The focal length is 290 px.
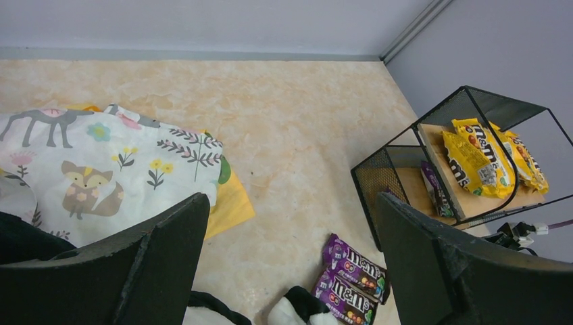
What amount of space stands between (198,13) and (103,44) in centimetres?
15.1

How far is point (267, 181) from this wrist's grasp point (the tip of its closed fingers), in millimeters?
319

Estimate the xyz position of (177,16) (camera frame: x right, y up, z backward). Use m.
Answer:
(-0.180, 0.230, -0.458)

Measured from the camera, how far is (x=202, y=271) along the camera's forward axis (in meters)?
0.359

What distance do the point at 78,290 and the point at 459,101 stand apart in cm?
47.0

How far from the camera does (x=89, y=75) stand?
401mm

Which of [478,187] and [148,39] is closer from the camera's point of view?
[478,187]

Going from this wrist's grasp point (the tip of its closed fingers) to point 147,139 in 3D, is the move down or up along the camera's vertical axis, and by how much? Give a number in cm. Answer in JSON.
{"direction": "up", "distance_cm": 4.9}

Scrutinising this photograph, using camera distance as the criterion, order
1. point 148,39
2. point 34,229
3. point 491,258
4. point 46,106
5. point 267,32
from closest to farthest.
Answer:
point 491,258 → point 34,229 → point 46,106 → point 148,39 → point 267,32

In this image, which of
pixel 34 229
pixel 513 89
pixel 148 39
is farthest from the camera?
pixel 513 89

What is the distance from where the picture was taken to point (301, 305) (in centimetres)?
37.3

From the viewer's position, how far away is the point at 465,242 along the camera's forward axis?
0.279 feet

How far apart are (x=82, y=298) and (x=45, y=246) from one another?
0.208 m

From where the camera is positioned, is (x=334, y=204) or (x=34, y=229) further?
(x=334, y=204)

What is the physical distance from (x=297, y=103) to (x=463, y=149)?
0.303 m

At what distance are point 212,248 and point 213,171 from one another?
0.102 m

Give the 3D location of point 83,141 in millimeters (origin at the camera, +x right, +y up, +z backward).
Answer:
(-235, 24, -327)

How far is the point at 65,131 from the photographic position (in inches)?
12.69

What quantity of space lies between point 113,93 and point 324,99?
395mm

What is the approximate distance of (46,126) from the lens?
1.041 feet

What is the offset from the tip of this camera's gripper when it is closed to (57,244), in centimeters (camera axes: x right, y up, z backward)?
(-18.0, -4.4, -7.3)

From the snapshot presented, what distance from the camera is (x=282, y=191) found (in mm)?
471

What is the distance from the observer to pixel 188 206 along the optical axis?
12.0cm

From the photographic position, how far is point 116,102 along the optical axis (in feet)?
1.321

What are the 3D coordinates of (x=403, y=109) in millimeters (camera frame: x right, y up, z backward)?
(298, 141, -775)

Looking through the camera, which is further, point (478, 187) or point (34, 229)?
point (478, 187)

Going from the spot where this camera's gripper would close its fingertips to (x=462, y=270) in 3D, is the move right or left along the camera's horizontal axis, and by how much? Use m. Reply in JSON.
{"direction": "right", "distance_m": 0.045}
